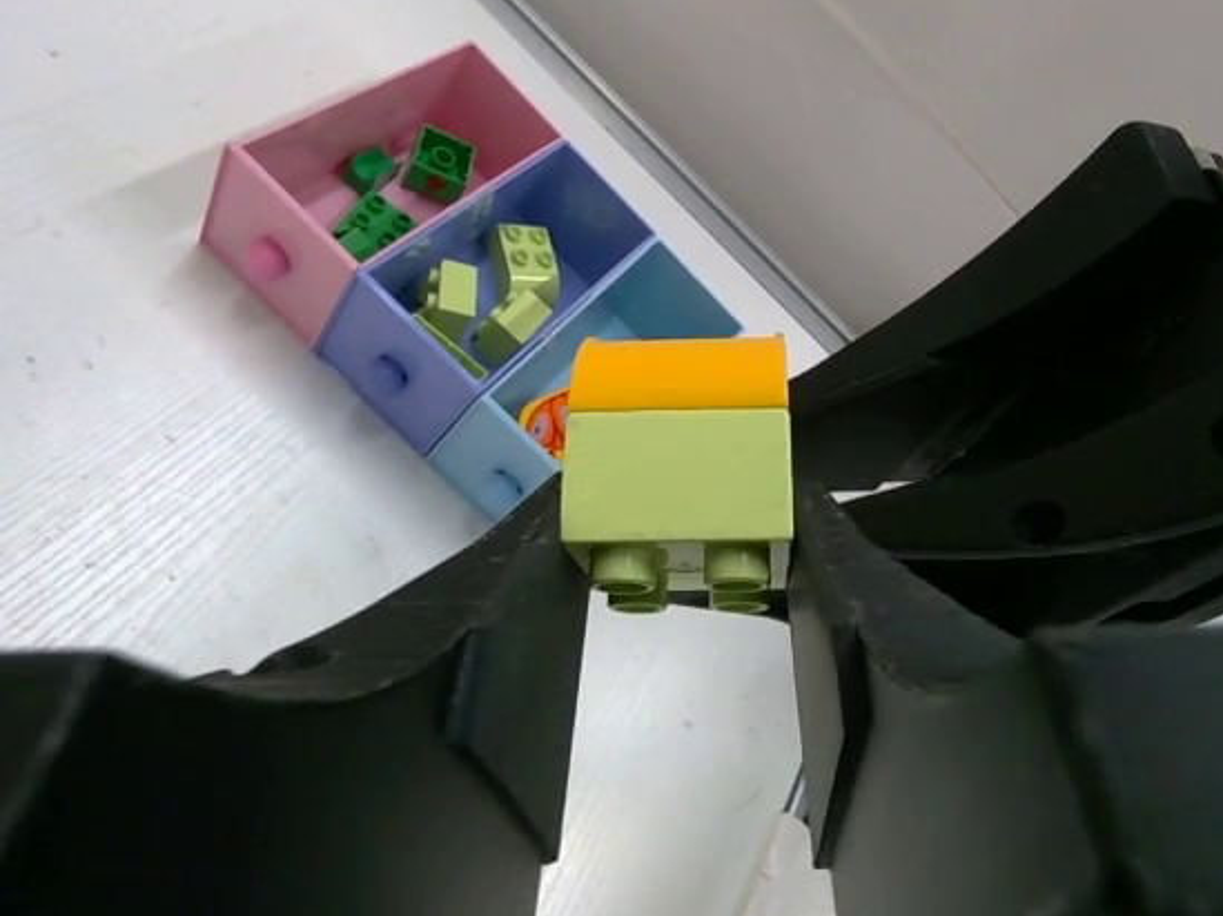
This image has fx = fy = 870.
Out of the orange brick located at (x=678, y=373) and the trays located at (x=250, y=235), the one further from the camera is the trays.
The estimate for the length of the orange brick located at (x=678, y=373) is 1.2 in.
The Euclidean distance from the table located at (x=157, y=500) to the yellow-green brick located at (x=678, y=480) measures 13.0 in.
